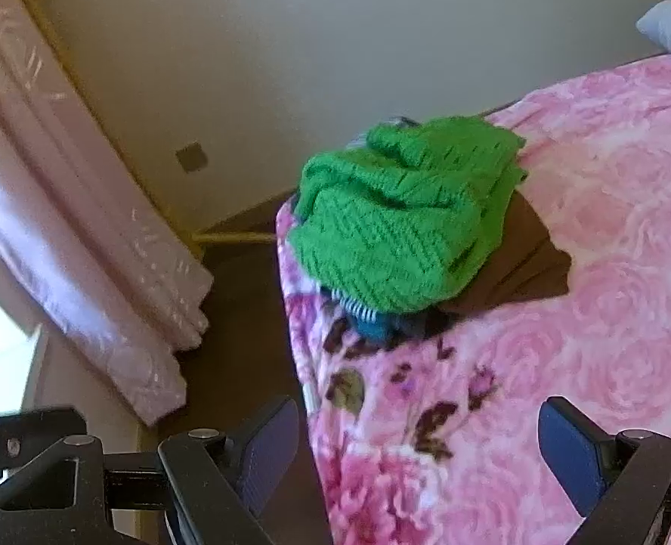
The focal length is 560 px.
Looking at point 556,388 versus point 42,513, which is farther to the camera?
point 556,388

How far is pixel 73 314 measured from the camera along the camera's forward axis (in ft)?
3.732

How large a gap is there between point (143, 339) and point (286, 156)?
2.561 feet

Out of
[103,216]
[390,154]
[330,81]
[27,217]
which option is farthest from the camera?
[330,81]

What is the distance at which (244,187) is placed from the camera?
1833 mm

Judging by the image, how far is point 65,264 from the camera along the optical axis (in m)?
1.072

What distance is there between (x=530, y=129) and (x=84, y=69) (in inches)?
52.02

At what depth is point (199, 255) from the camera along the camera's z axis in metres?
1.692

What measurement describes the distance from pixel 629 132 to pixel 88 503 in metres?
0.884

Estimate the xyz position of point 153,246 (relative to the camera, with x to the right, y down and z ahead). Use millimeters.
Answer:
(-488, -68, 1432)

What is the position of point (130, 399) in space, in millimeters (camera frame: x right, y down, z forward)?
(-528, 321, 1331)

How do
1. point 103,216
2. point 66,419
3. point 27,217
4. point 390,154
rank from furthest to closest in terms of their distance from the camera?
point 103,216 > point 27,217 > point 390,154 > point 66,419

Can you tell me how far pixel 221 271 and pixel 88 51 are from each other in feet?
2.738

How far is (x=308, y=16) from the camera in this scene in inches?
59.81

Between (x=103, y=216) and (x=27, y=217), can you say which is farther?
(x=103, y=216)

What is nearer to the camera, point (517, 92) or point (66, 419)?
point (66, 419)

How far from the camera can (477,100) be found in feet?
5.695

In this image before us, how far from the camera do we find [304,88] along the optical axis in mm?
1652

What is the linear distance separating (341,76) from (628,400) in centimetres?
139.3

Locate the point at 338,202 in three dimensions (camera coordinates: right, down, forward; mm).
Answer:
(4, -83, 656)

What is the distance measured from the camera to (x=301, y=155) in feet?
5.875

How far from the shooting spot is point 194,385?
1.519m

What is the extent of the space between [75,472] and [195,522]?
2.3cm
